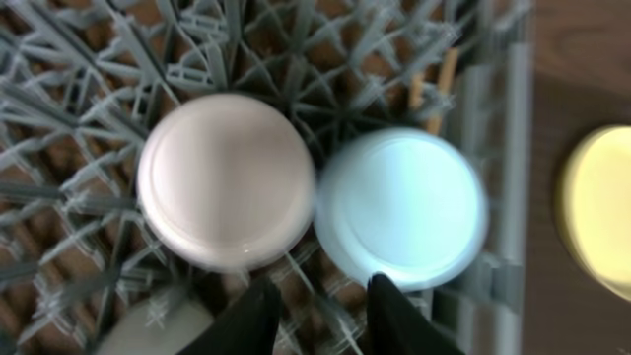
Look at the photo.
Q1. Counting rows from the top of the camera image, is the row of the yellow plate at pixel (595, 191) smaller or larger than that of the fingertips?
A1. The row number is smaller for the yellow plate at pixel (595, 191).

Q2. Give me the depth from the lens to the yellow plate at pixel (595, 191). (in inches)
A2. Close to 13.7 inches.

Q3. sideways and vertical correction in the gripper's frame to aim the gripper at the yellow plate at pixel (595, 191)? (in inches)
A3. It's 12.0 inches to the right and 3.7 inches down.

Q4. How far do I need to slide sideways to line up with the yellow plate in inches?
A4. I'd say 12.0 inches to the right.

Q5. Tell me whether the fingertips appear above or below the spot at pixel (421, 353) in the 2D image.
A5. The fingertips appear above the spot at pixel (421, 353) in the 2D image.

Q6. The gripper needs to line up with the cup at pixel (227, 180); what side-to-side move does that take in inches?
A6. 2.0 inches to the left, more or less.

